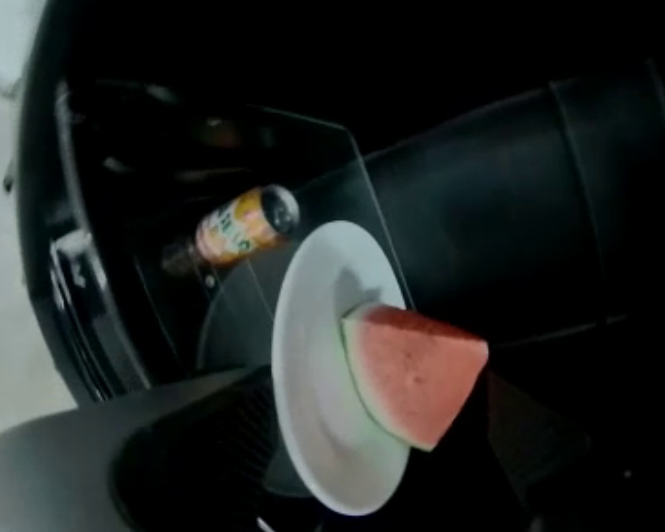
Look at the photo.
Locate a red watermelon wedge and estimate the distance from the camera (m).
column 419, row 367, 0.11 m
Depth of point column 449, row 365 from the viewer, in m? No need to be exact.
0.11 m
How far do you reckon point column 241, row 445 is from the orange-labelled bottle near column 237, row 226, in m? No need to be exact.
0.24 m
